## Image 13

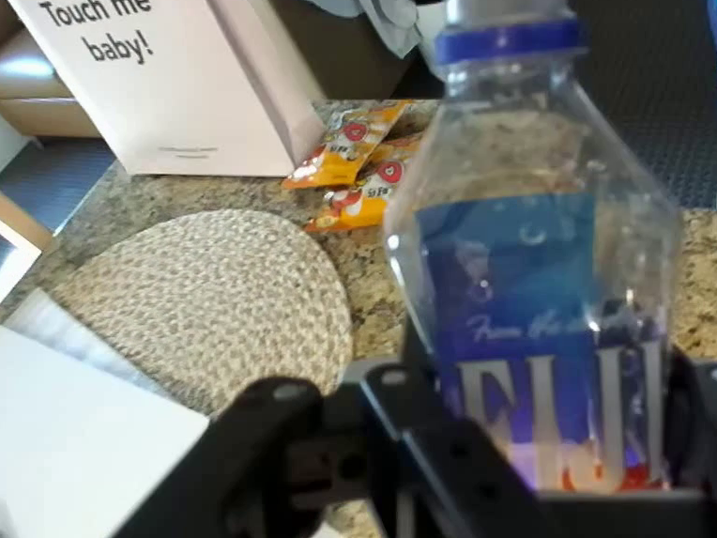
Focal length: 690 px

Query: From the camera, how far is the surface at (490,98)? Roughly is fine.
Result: ~0.13 m
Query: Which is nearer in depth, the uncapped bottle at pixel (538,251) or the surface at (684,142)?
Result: The uncapped bottle at pixel (538,251)
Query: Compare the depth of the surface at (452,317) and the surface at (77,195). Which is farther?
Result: The surface at (77,195)
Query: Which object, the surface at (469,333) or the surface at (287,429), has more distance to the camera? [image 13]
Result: The surface at (469,333)
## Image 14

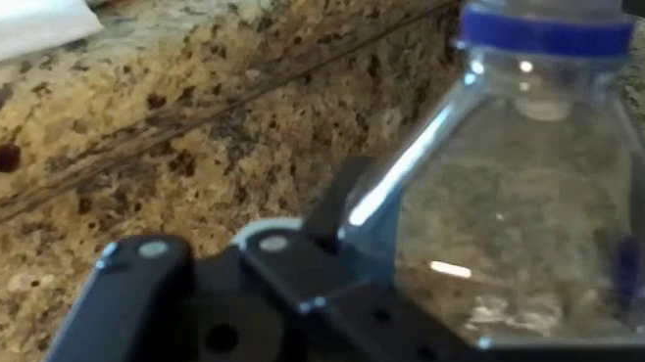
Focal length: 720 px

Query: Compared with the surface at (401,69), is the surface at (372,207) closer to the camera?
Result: Yep
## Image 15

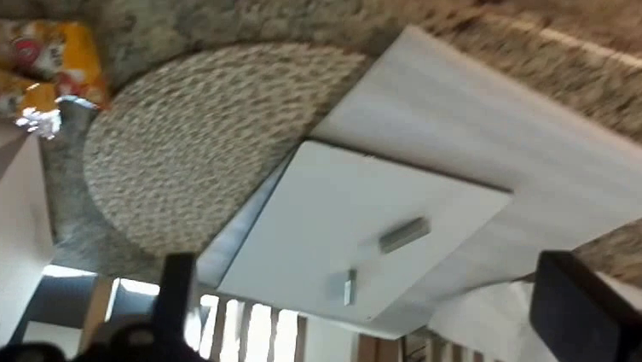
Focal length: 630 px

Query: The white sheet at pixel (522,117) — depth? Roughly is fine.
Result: ~0.49 m
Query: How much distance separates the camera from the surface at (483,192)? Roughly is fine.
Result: ~0.55 m
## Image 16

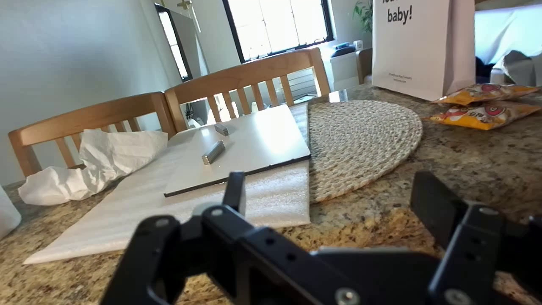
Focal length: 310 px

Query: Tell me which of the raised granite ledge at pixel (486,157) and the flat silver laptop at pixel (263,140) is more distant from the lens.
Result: The flat silver laptop
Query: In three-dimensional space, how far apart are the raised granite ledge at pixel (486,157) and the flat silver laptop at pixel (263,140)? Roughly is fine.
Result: ~0.29 m
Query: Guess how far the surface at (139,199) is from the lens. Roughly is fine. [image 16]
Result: ~0.41 m
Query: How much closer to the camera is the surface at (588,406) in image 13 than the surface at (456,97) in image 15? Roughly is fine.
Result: 0.34 m
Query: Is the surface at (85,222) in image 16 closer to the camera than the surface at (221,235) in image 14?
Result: Nope
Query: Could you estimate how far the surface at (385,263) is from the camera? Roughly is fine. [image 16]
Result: ~0.09 m
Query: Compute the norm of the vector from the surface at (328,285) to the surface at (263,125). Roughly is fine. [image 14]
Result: ~0.19 m
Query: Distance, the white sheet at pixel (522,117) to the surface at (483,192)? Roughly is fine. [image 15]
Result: ~0.09 m
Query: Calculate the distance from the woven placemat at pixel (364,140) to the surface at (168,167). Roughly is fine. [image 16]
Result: ~0.30 m
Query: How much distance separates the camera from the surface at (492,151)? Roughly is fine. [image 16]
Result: ~0.32 m
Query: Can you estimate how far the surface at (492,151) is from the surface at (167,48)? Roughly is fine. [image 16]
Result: ~3.41 m
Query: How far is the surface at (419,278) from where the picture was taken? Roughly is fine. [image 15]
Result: ~0.67 m
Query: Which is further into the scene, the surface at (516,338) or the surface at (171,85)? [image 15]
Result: The surface at (516,338)
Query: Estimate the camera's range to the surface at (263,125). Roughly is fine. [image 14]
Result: ~0.29 m
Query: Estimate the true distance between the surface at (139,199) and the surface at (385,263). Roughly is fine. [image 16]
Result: ~0.38 m
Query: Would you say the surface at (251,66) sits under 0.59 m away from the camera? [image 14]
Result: Yep
